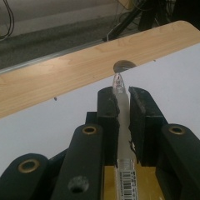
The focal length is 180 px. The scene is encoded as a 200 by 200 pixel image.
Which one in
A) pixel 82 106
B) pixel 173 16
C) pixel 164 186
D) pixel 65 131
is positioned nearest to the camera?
pixel 164 186

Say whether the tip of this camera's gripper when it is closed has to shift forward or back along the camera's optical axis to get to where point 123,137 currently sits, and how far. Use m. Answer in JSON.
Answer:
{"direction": "back", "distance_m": 0.019}

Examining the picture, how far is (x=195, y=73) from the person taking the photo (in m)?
0.336

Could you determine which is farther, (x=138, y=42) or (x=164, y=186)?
(x=138, y=42)

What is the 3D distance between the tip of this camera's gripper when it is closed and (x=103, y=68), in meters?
0.248

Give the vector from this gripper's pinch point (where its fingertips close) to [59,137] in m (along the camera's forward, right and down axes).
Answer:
(0.137, -0.067, 0.049)

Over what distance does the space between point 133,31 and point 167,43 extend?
114.7 centimetres

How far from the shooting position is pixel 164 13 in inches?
50.91

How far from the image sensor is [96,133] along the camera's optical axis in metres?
0.073

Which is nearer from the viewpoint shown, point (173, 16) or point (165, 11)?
point (173, 16)

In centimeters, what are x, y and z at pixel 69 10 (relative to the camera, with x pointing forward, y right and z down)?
(162.2, -27.2, -80.3)

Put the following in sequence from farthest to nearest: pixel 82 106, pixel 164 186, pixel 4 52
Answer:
pixel 4 52 > pixel 82 106 > pixel 164 186

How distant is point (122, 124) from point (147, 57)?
0.311 m

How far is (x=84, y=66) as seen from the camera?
35.2cm

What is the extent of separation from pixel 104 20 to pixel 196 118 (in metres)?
1.487

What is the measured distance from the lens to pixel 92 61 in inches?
14.20

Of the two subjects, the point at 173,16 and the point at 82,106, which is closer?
the point at 82,106

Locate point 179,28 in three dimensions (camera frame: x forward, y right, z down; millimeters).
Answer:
(445, 198, -178)

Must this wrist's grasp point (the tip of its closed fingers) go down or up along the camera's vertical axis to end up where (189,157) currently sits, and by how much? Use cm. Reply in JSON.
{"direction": "down", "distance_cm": 1.7}

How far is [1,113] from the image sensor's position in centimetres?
28.1

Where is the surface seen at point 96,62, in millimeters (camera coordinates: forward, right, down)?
(358, -7, -73)

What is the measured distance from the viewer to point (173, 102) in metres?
0.296

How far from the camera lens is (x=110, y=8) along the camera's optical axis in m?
1.685

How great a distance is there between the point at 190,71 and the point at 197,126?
11.6cm

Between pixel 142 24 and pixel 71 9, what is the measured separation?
68.1cm

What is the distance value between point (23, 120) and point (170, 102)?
229 millimetres

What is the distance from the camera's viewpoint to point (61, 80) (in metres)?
0.328
